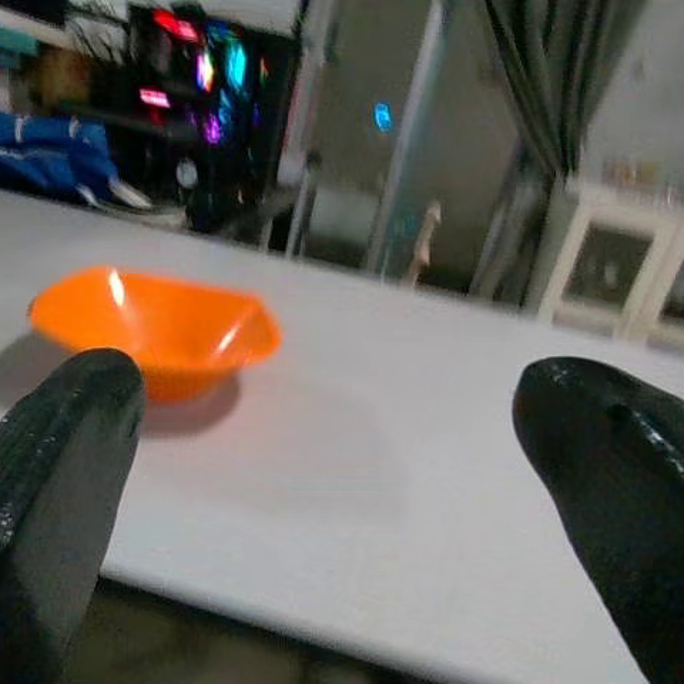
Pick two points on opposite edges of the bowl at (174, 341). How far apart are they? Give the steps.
Physical span ≈ 15.8 cm
Endpoints: (27, 313), (265, 359)
Apparent span = √((265 - 27)² + (359 - 313)²) = 242 px
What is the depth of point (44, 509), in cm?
6.3
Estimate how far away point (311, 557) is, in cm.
28.6
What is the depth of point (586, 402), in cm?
8.2
